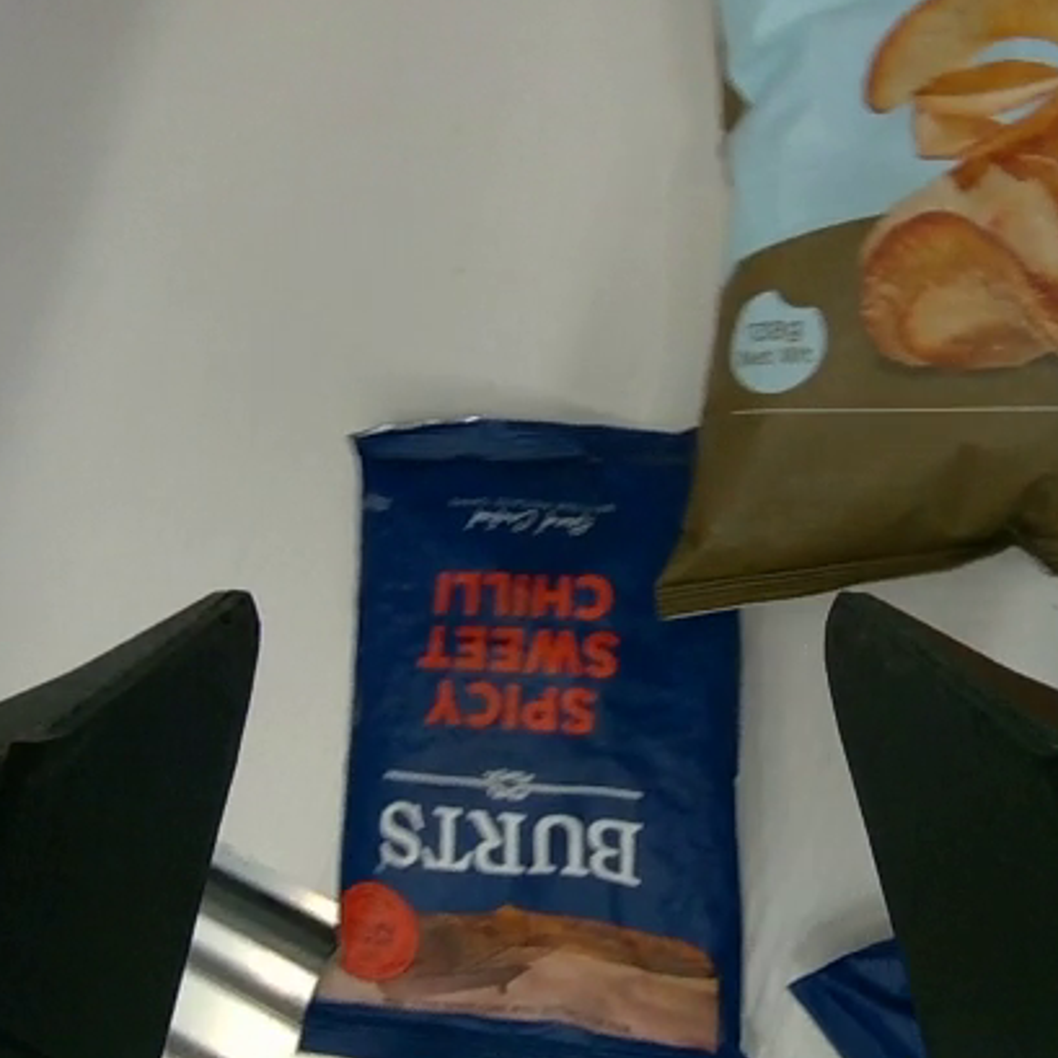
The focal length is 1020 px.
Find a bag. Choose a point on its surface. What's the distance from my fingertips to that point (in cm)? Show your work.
Where the fingertips would meet: at (536, 619), depth ≈ 14.9 cm
Bag: at (541, 929), depth ≈ 29.7 cm
Forward = object depth - fingertip depth = 29.7 - 14.9 = 14.8 cm
Right of the fingertips ≈ 0.0 cm
Down from the fingertips ≈ 11.1 cm
Straight-line distance = sqrt(forward^2 + right^2 + down^2) = sqrt(14.8^2 + 0.0^2 + 11.1^2) = 18.5 cm
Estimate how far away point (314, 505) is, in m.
0.36
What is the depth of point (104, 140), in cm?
40.1
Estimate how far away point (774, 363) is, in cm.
26.4
